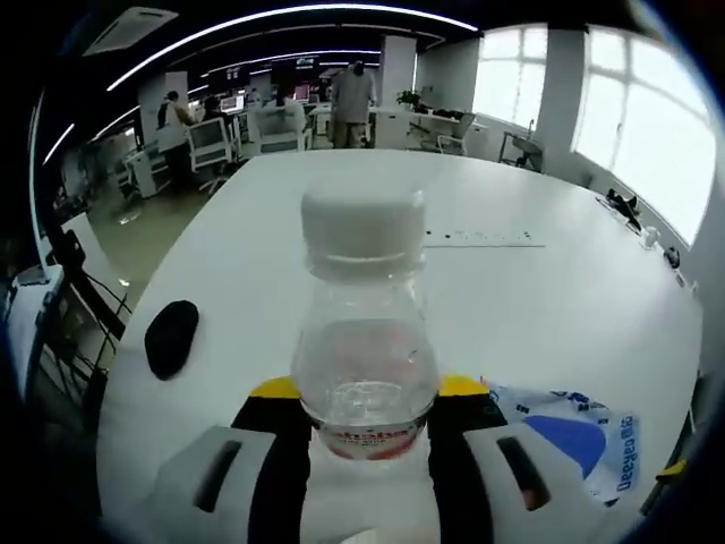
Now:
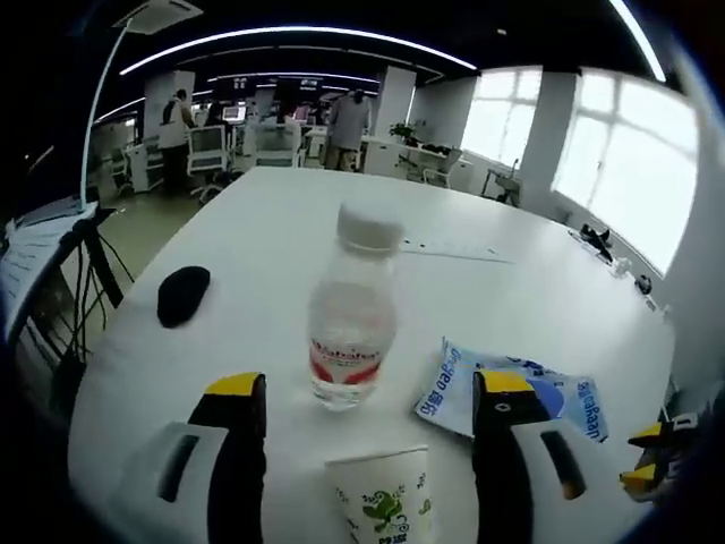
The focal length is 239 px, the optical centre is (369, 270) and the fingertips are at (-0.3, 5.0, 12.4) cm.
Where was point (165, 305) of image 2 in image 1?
[154, 356]
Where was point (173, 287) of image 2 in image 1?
[159, 334]
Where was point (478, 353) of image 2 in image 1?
[519, 389]
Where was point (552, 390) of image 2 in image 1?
[594, 429]
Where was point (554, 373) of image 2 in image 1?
[600, 407]
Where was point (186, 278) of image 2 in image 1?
[171, 321]
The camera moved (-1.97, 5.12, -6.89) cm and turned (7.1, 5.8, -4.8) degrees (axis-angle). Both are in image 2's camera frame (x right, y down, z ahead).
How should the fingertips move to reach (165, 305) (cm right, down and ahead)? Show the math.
Same point in image 1: (154, 356)
Lens distortion: too large to triangulate
Estimated depth ≈ 20.4 cm
Right of the camera ≈ -24.2 cm
Down from the camera ≈ 4.2 cm
From the fingertips = (right, down, depth) − fingertips = (-24.2, 4.2, 20.4) − (-0.3, 5.0, 12.4) = (-23.9, -0.8, 8.0) cm
Would the fingertips close on that exact spot? no
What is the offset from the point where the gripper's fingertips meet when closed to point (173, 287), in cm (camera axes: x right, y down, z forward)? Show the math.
Same point in image 1: (159, 334)
Lens distortion: too large to triangulate
Estimated depth ≈ 22.0 cm
Right of the camera ≈ -24.1 cm
Down from the camera ≈ 2.1 cm
From the fingertips = (right, down, depth) − fingertips = (-24.1, 2.1, 22.0) − (-0.3, 5.0, 12.4) = (-23.8, -2.9, 9.6) cm
Would the fingertips close on that exact spot? no
